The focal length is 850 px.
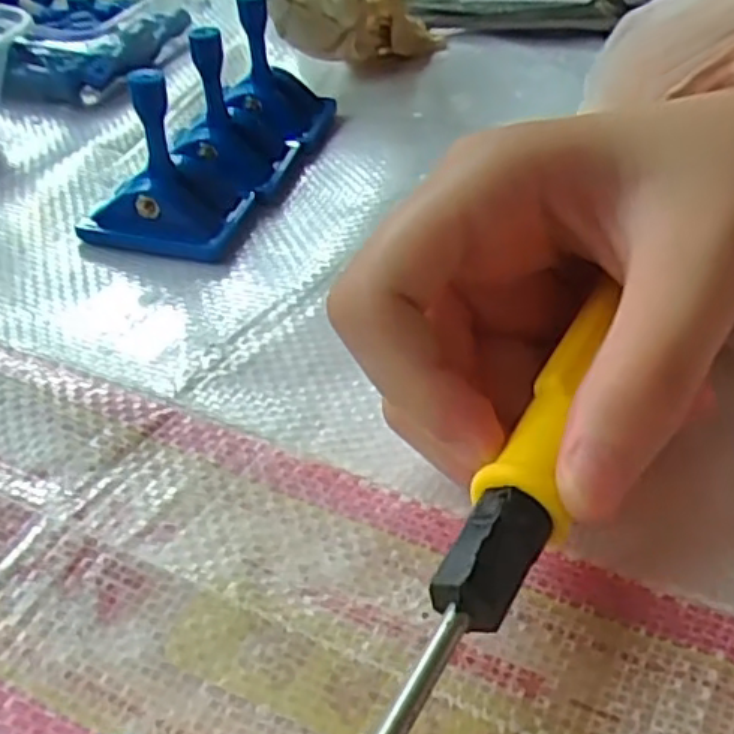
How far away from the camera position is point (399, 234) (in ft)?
0.499

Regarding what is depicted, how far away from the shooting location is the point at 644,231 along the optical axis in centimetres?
15.5

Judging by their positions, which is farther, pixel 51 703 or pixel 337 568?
pixel 337 568

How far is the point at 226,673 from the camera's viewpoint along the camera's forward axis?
0.465 ft

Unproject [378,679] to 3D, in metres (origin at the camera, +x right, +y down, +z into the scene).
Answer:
(0.002, 0.052, 0.141)

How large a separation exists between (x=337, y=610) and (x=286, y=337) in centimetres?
7.8

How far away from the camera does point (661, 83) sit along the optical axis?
208mm

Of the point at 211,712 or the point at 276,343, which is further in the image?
the point at 276,343

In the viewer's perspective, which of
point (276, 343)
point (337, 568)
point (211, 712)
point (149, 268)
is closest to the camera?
point (211, 712)

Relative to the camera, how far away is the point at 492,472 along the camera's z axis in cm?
14.6

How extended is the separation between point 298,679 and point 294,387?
74mm

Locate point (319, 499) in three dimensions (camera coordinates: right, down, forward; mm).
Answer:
(-10, 27, 171)

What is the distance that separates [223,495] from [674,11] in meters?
0.152

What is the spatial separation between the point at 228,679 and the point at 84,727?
24 millimetres

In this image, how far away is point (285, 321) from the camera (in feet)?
0.702

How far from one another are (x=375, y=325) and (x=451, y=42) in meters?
0.245

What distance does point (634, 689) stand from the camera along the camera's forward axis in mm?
141

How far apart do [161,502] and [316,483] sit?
0.031 m

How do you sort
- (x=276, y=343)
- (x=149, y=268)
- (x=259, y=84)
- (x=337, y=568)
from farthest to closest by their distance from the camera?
(x=259, y=84)
(x=149, y=268)
(x=276, y=343)
(x=337, y=568)

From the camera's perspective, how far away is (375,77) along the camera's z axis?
33.7cm

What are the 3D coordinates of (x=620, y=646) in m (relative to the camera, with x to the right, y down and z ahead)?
(0.044, 0.048, 0.148)

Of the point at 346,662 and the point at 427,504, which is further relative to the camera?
the point at 427,504

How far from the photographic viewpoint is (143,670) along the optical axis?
143mm
